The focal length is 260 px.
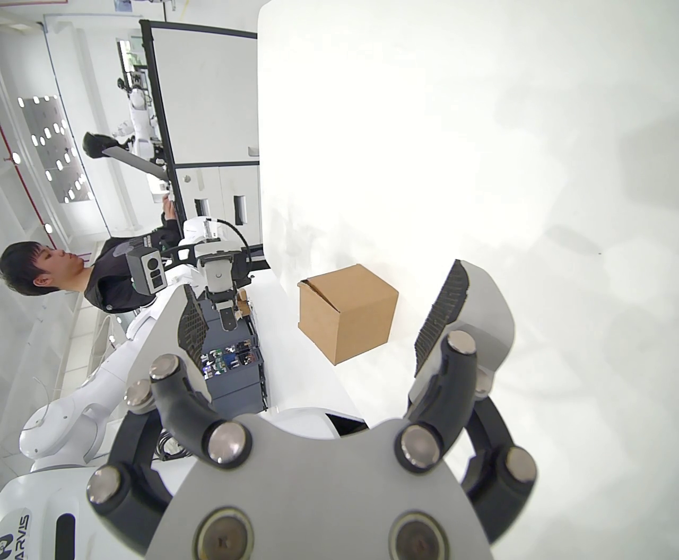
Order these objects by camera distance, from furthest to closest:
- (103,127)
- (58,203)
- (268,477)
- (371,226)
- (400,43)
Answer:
(58,203) → (103,127) → (371,226) → (400,43) → (268,477)

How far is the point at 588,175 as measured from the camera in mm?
129

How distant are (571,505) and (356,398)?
31.3cm

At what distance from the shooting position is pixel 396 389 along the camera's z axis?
33.3cm

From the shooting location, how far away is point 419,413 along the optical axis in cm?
6.3

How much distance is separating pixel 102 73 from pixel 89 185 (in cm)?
222.1

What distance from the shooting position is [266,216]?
0.683 metres

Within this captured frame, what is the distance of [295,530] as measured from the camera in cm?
4.2

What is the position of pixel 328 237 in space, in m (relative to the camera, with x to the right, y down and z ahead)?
(-0.002, -0.053, 0.411)

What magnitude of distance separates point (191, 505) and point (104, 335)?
6782mm

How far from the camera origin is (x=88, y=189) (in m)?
5.156

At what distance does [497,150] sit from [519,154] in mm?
15

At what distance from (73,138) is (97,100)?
0.885 meters

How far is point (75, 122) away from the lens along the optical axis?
431.9 centimetres

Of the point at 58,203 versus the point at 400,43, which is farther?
the point at 58,203

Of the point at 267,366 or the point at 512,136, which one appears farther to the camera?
the point at 267,366

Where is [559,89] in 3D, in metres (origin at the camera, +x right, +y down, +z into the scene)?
(0.134, -0.104, 0.131)

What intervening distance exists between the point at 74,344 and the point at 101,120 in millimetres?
4241

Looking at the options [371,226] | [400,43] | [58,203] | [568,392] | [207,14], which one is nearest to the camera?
[568,392]

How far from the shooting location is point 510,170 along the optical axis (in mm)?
166

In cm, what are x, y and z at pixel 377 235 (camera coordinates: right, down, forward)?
(5.8, -4.2, 30.5)

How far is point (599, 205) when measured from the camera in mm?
127

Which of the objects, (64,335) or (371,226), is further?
(64,335)
